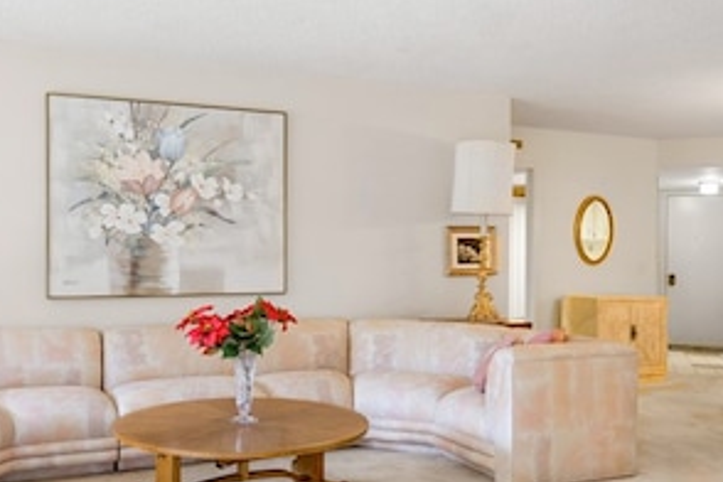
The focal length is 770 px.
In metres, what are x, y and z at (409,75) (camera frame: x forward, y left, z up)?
(5.36, -0.32, 1.14)

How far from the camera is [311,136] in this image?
5.38 m

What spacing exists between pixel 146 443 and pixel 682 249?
9.00 m

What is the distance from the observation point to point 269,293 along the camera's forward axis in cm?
520

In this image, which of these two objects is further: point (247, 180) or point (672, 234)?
point (672, 234)

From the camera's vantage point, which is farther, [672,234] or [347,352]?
[672,234]

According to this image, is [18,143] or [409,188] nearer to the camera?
[18,143]

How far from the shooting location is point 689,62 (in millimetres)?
4925

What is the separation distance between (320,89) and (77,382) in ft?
8.37

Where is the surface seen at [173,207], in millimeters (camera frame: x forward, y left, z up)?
(4888, 1211, 208)

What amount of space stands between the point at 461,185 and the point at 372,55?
1153mm

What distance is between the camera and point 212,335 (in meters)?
3.37

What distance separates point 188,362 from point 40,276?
3.40ft

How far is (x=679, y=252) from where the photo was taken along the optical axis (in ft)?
34.0

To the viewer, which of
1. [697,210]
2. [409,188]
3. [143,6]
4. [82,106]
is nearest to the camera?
[143,6]

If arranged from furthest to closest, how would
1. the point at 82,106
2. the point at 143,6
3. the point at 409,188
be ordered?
1. the point at 409,188
2. the point at 82,106
3. the point at 143,6

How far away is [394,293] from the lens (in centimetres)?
569

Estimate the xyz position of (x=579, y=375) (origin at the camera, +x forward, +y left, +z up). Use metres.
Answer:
(3.94, -1.11, -0.69)

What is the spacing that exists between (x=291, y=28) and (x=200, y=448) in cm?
237

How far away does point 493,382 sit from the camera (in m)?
3.97

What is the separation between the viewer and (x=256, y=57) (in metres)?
4.86

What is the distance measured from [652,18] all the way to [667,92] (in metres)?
1.90

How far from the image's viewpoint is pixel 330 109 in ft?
17.9
